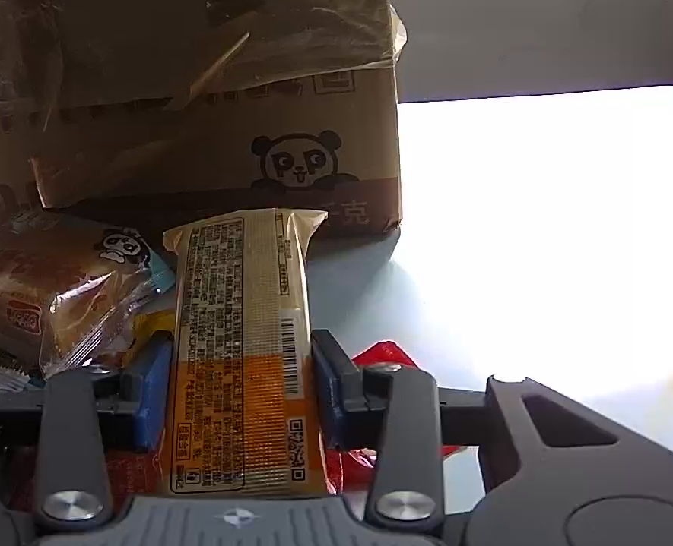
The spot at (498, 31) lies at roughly 145.8 centimeters from the camera.
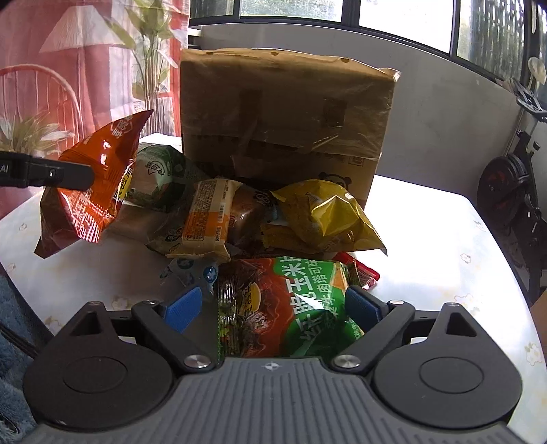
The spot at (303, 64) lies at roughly 26.0 centimeters from the camera.
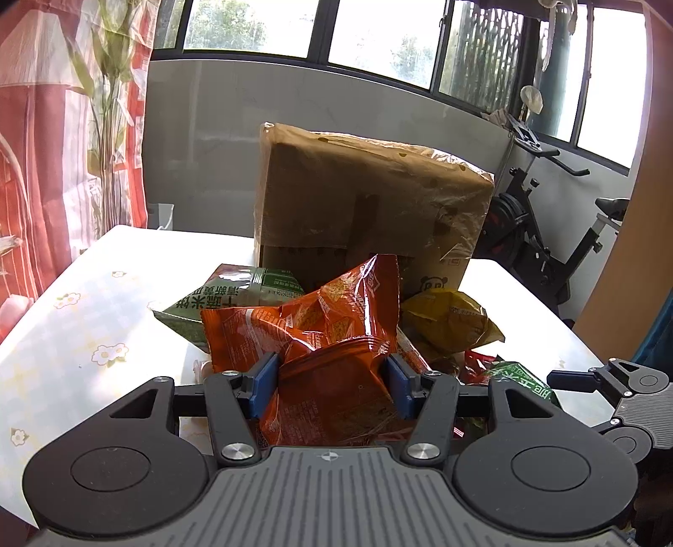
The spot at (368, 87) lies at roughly 139.1 centimeters from the camera.
